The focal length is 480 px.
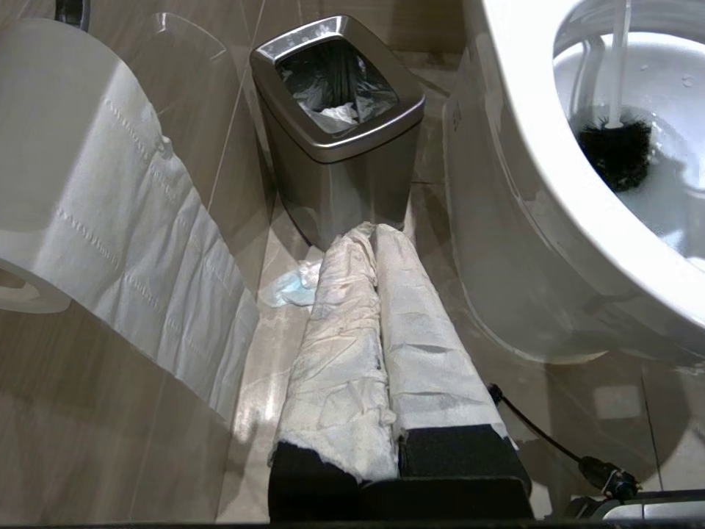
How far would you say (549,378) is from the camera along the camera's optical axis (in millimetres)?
787

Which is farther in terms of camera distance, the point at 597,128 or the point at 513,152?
the point at 597,128

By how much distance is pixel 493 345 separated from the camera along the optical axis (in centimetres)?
81.4

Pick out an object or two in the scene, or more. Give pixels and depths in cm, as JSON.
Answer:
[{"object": "steel waste bin", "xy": [338, 139], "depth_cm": 58.9}, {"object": "toilet paper roll", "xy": [36, 169], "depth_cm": 16.5}, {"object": "toilet brush", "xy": [617, 150], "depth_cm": 60.8}]

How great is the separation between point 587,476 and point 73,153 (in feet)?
2.103

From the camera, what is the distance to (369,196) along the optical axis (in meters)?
0.705

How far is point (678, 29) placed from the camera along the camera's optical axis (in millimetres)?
575

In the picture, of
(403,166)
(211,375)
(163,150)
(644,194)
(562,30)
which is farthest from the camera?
(403,166)

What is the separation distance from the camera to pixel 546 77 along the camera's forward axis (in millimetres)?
461

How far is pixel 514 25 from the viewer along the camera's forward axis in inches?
19.45

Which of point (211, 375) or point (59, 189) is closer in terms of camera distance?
point (59, 189)

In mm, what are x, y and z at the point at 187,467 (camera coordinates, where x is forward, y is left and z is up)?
(553, 196, -242)

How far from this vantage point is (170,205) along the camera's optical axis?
0.252 meters

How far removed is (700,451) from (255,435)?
66.4cm

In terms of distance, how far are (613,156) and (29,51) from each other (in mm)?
622

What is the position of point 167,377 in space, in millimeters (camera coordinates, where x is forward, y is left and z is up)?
(478, 190, -116)

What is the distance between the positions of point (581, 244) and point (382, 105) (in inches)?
15.25

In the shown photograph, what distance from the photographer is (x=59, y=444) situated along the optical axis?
31.6 centimetres
